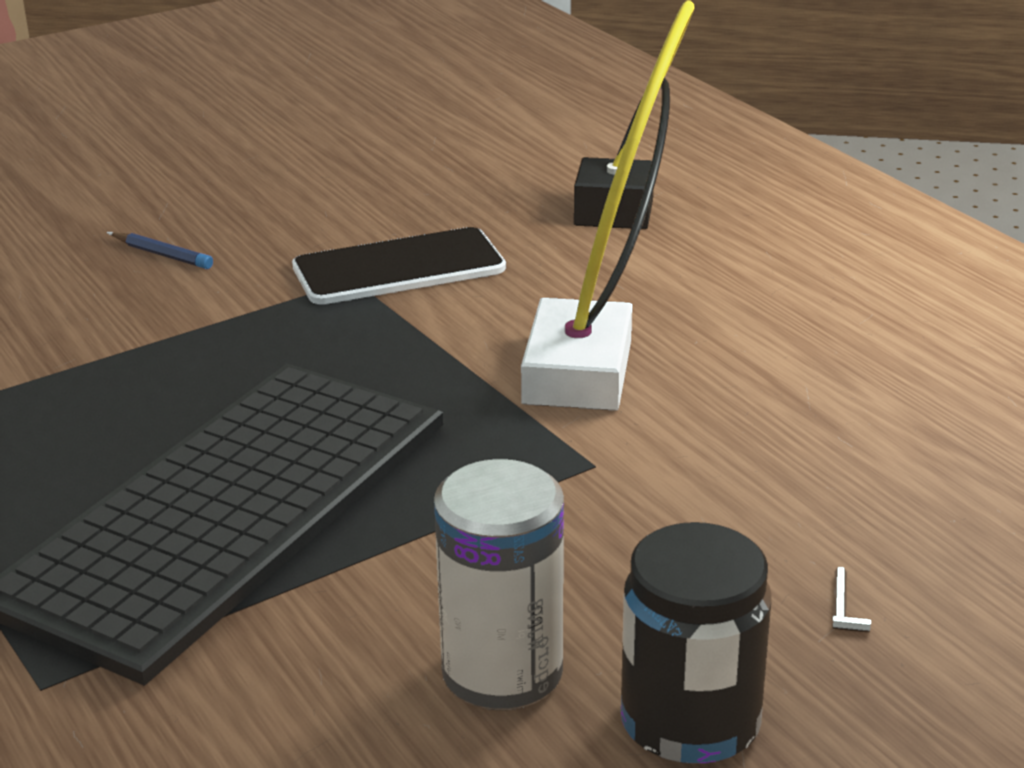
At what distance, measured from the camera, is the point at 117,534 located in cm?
101.8

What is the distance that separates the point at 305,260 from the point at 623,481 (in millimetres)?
378

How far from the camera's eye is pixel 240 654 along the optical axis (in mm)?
948

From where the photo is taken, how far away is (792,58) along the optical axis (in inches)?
149.05

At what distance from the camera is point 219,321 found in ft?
4.182

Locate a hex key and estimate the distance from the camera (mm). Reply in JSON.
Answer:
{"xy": [841, 606], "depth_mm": 967}

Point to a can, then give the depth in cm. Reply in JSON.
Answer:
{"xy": [500, 583], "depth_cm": 85.6}

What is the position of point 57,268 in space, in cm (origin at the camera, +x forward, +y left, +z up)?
(135.2, 36.1, 9.2)

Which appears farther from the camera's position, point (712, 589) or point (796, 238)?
point (796, 238)

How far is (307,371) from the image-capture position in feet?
3.874

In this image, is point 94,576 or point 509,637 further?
point 94,576

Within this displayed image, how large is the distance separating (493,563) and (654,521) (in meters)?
0.222

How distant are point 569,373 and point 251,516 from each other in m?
0.246

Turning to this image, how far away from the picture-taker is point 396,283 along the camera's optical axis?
1.304m

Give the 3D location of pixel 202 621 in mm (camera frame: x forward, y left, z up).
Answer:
(954, 174, -133)

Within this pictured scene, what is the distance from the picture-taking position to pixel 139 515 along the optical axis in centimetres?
103.1

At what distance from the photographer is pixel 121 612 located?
0.952 meters

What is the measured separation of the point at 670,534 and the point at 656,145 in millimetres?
448

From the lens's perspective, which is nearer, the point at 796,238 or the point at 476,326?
the point at 476,326
